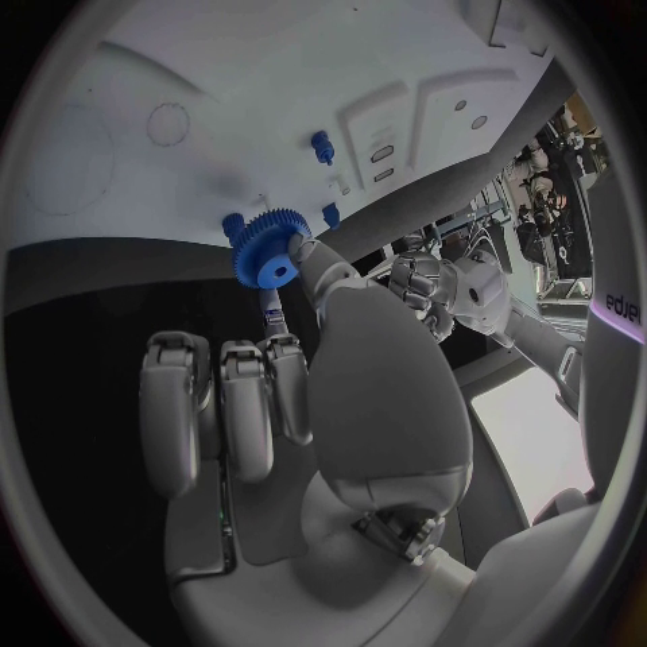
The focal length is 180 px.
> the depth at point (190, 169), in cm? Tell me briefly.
The estimated depth of point (190, 169) from the camera is 8.3cm.
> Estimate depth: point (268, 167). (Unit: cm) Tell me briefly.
Measured from the camera, point (268, 167) is 11.9cm away.
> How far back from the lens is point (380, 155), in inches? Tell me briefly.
The depth of point (380, 155) is 5.5in.
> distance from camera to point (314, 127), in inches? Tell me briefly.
From the viewpoint of this photo, point (314, 127) is 3.9in away.
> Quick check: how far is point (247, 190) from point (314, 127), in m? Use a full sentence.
In the real scene, point (247, 190) and point (314, 127) are separated by 0.068m, point to point.
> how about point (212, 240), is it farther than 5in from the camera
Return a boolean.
True
